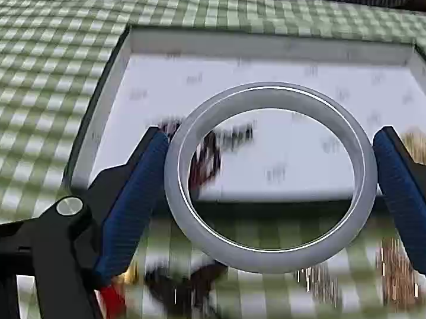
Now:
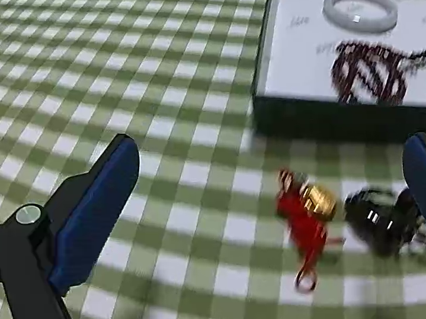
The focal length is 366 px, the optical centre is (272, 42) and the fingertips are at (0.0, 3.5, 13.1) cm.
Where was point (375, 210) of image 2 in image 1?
[168, 283]
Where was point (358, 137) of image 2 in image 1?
[164, 215]
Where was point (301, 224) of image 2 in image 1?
[106, 292]
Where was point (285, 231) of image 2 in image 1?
[97, 296]
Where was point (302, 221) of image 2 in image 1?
[105, 287]
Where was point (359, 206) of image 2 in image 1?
[156, 279]
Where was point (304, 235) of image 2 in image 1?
[108, 301]
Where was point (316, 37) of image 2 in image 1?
[150, 112]
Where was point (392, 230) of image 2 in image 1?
[179, 298]
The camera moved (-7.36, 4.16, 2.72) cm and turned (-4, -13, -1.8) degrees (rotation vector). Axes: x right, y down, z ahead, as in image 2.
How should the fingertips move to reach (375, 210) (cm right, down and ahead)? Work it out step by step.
Match in image 1: (168, 283)
Lens distortion: too large to triangulate
Depth ≈ 15.8 cm
Right of the camera ≈ 5.0 cm
Down from the camera ≈ 8.1 cm
Offset = (right, down, depth) - fingertips = (5.0, 8.1, 15.8) - (0.0, 3.5, 13.1) = (5.0, 4.6, 2.7) cm
Would closing now pinch that exact spot? no
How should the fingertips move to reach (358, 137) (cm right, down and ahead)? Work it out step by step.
Match in image 1: (164, 215)
Lens distortion: too large to triangulate
Depth ≈ 20.3 cm
Right of the camera ≈ 5.0 cm
Down from the camera ≈ 5.5 cm
Offset = (right, down, depth) - fingertips = (5.0, 5.5, 20.3) - (0.0, 3.5, 13.1) = (5.0, 2.0, 7.2) cm
Would closing now pinch that exact spot? no
